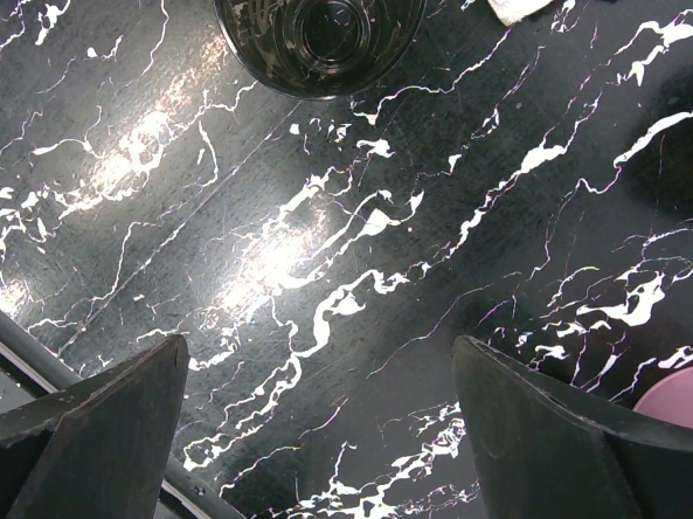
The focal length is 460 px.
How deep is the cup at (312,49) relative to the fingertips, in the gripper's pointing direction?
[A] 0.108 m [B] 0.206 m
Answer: B
